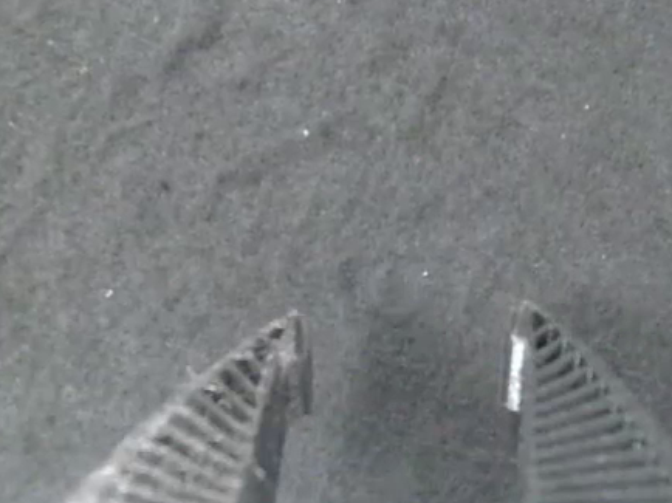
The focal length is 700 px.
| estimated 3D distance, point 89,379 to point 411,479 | 0.067 m |
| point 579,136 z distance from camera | 0.143 m |
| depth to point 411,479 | 0.139 m |
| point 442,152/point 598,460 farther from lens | point 442,152 |
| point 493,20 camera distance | 0.147 m |
